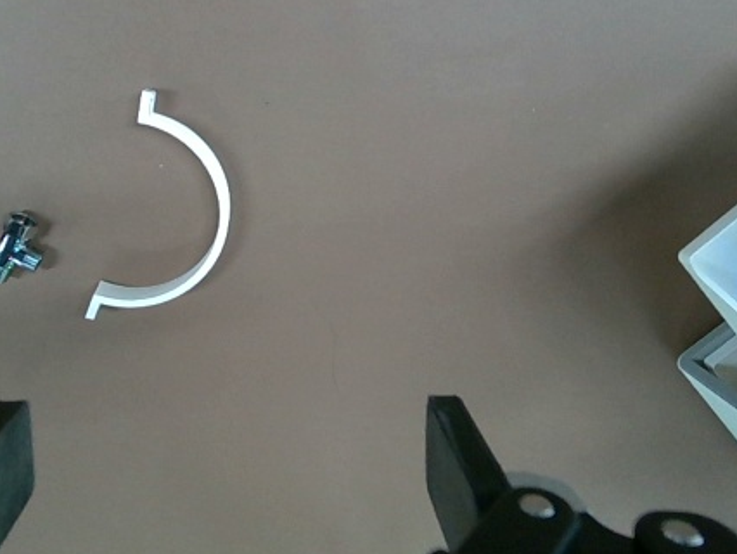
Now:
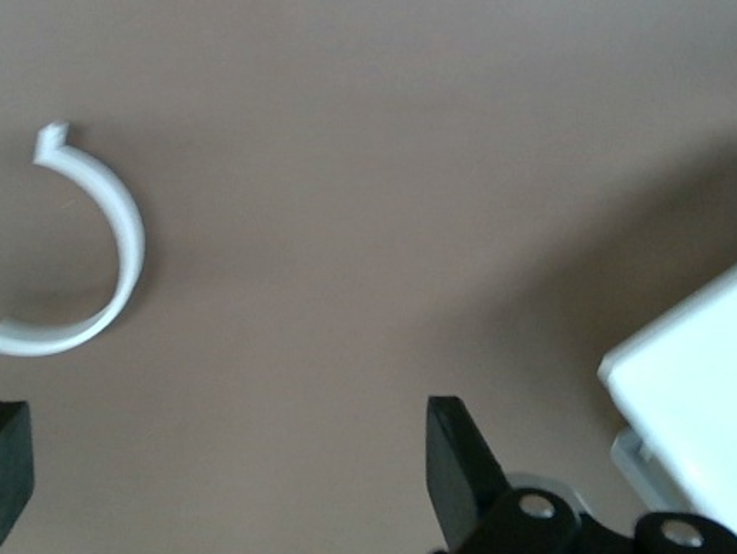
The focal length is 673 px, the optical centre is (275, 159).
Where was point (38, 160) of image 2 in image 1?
[135, 124]
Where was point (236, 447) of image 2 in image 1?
[326, 387]
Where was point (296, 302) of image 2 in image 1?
[377, 242]
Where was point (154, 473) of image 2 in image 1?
[251, 417]
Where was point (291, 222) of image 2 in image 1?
[369, 167]
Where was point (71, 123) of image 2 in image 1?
[163, 89]
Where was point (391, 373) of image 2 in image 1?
[467, 305]
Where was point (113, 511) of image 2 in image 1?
[213, 458]
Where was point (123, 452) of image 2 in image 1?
[221, 399]
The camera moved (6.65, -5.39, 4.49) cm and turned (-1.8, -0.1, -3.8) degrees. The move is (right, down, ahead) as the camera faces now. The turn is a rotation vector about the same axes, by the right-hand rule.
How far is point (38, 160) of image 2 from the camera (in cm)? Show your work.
Same point in image 1: (135, 124)
Lens distortion: small
Corrected for the turn = (135, 124) rotated by (1.8, 0.1, 3.8) degrees = (139, 94)
Disparity in x = 139 - 38 = 101 px
Pixels from centre = 139 - 275 = -136 px
Depth = (focal length · move right - pixels from centre · move ahead) / disparity = (673 · 6.65 - (-136) · 4.49) / 101 = (4475.45 - (-610.64)) / 101 = 5086.09 / 101 = 50.4 cm
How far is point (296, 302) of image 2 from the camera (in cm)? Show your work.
Same point in image 1: (377, 242)
Lens distortion: small
Corrected for the turn = (377, 242) rotated by (1.8, 0.1, 3.8) degrees = (373, 227)
Disparity in x = 373 - 296 = 77 px
Pixels from centre = 373 - 275 = 98 px
Depth = (focal length · move right - pixels from centre · move ahead) / disparity = (673 · 6.65 - 98 · 4.49) / 77 = (4475.45 - 440.02) / 77 = 4035.43 / 77 = 52.4 cm
